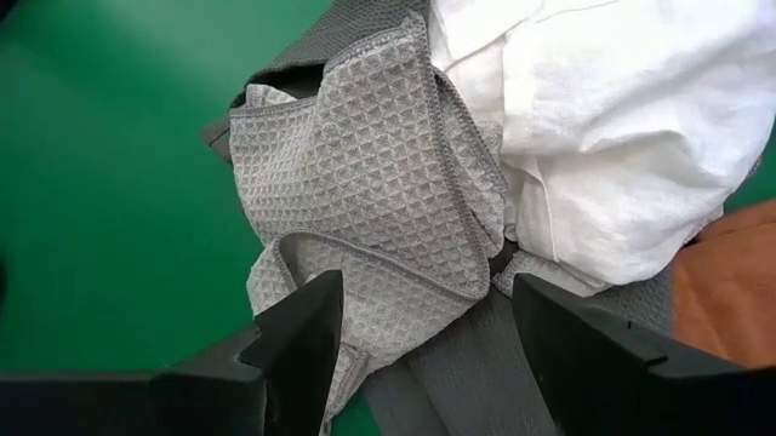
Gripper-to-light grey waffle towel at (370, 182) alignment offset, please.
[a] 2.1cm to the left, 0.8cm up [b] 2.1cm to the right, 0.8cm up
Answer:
[a]
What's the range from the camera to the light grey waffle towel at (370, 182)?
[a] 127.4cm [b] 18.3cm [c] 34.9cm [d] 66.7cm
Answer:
[b]
